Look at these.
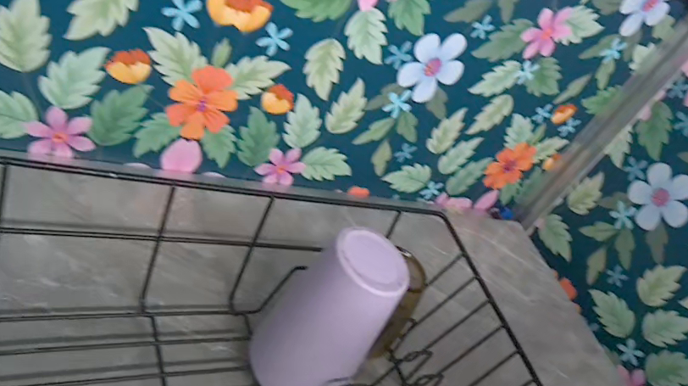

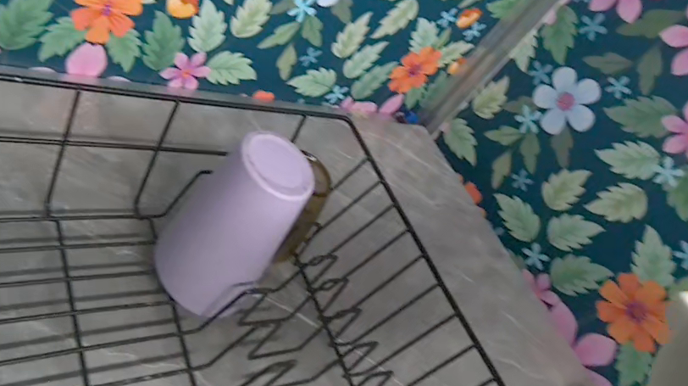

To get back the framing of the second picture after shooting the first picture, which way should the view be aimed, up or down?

down

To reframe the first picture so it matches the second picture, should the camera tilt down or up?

down

